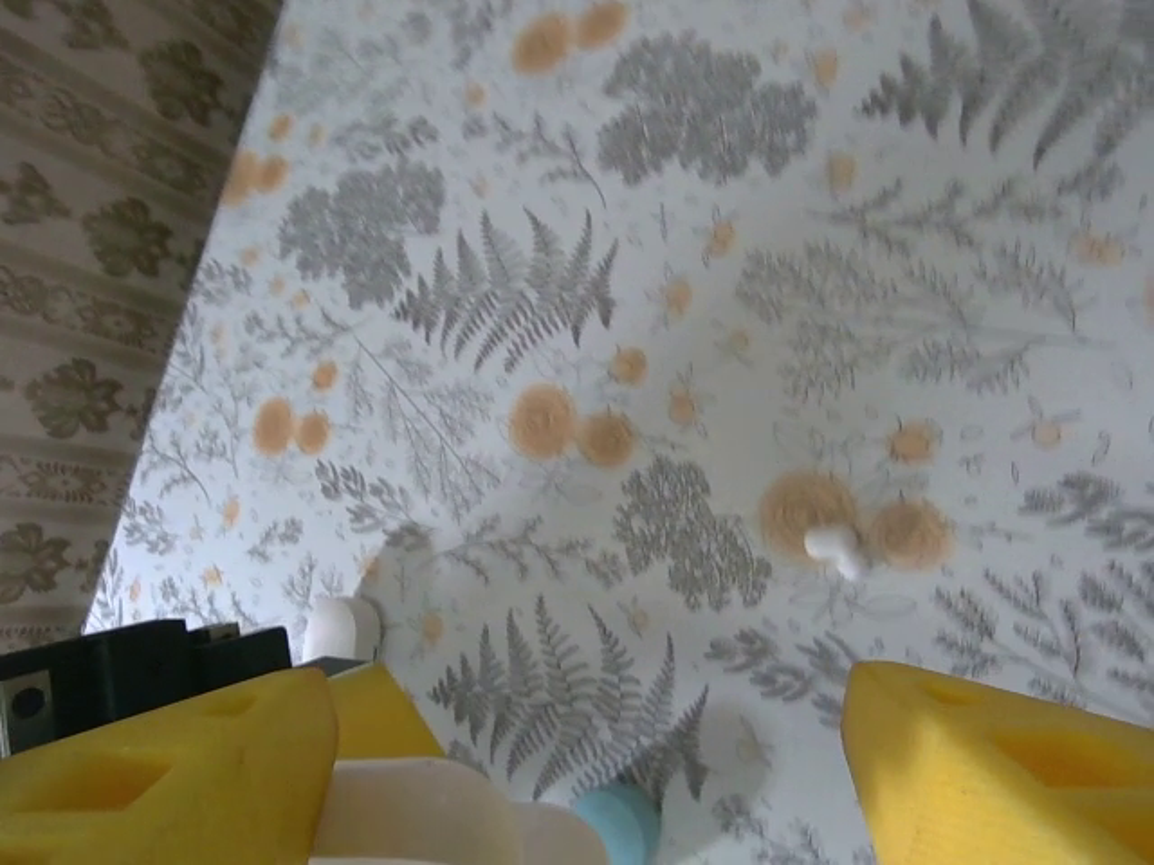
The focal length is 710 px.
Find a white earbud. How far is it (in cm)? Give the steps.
Position in the image: (835, 545)
Opposite edges: (812, 530), (868, 566)
Apparent size = √((868 - 812)² + (566 - 530)²) = 67 px
True size ≈ 2.7 cm
Depth = focal length · true size / apparent size = 710 · 2.7 / 67 = 28.6 cm
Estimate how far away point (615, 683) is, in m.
0.338
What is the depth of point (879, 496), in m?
0.298
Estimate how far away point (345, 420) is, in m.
0.454
